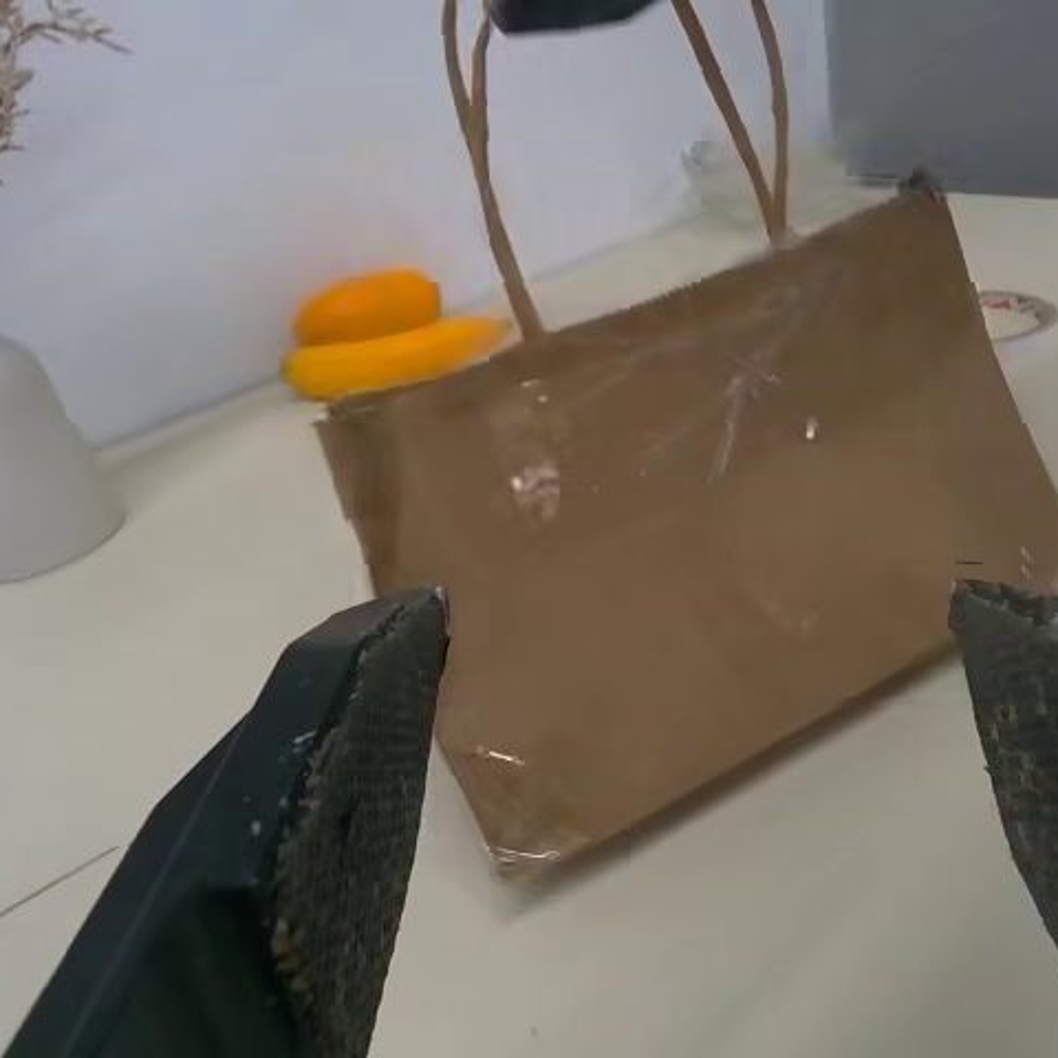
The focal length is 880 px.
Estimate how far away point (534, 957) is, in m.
0.218
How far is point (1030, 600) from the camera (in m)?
0.091
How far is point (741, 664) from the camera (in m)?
0.250
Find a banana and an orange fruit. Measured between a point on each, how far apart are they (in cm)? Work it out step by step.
Banana: at (393, 355), depth ~ 60.7 cm
Orange fruit: at (369, 300), depth ~ 66.3 cm
Difference across the image ~ 6.4 cm
Depth difference = 66.3 - 60.7 = 5.6 cm
Distance = sqrt(difference across the image**2 + depth difference**2) = sqrt(6.4**2 + 5.6**2) = 8.5 cm
